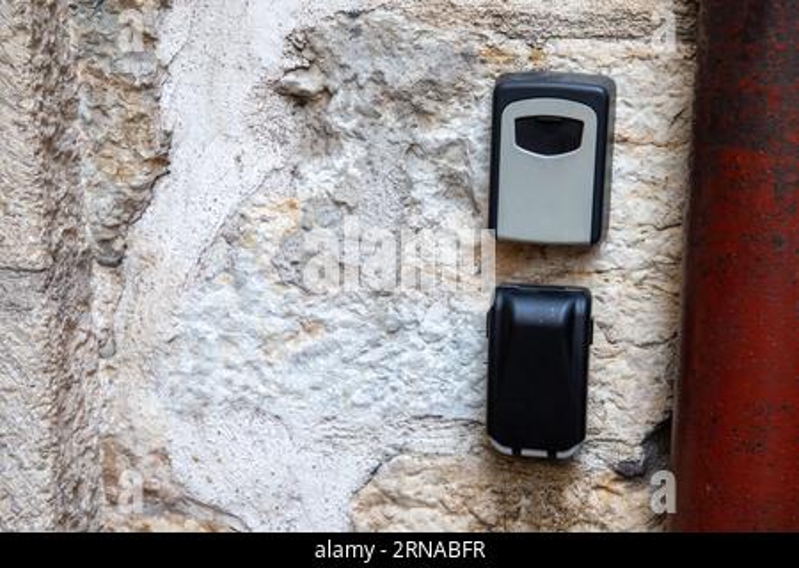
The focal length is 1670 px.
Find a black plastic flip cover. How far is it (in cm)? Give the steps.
Position in the image: (538, 368)
Edges: (535, 449), (542, 286)
Size in the image = √((542 - 535)² + (449 - 286)²) = 163 px
Physical size ≈ 11.6 cm
Distance from the camera = focal length · physical size / size in the image = 1670 · 11.6 / 163 = 118.8 cm
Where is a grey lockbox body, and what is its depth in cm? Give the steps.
Position in the image: (551, 157)
Edges: (547, 244), (556, 73)
Size in the image = √((556 - 547)² + (244 - 73)²) = 171 px
Physical size ≈ 11.7 cm
Distance from the camera = focal length · physical size / size in the image = 1670 · 11.7 / 171 = 114.3 cm
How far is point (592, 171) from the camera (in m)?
1.15
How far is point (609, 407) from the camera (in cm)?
122.0
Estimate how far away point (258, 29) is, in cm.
121.7
